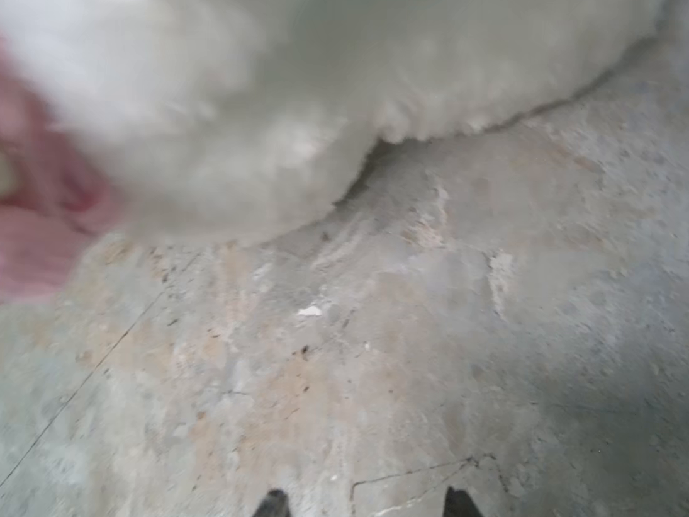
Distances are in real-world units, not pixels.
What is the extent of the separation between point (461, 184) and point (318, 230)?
0.07 metres

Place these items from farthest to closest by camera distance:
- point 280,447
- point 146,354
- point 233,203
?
point 146,354, point 280,447, point 233,203

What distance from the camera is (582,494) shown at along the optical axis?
0.12m

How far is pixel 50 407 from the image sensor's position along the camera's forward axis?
240mm

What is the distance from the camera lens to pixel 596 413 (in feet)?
0.42

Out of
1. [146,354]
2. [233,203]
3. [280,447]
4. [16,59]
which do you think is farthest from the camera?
[146,354]

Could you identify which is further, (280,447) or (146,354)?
(146,354)

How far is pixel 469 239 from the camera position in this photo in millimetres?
166

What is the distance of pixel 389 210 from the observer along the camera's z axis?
186mm

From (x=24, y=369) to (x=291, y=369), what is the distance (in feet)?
0.62

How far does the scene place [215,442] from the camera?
0.19 m

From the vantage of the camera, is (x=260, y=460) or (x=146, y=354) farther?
(x=146, y=354)

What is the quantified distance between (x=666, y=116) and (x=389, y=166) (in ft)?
0.34

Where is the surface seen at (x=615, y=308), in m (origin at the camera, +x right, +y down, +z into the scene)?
(0.089, 0.015, 0.135)

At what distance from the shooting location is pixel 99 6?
0.238 feet

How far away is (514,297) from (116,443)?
19.6cm

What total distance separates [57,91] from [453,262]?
0.429ft

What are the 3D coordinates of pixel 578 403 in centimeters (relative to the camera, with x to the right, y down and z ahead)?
(7.5, 4.3, 13.1)

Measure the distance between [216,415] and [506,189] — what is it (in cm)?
15.3

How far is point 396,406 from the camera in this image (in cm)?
15.6

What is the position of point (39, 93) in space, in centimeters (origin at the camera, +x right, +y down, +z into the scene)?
(-5.6, -2.9, 8.3)

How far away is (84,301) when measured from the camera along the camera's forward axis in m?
0.26

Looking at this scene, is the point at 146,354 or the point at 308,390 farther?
the point at 146,354
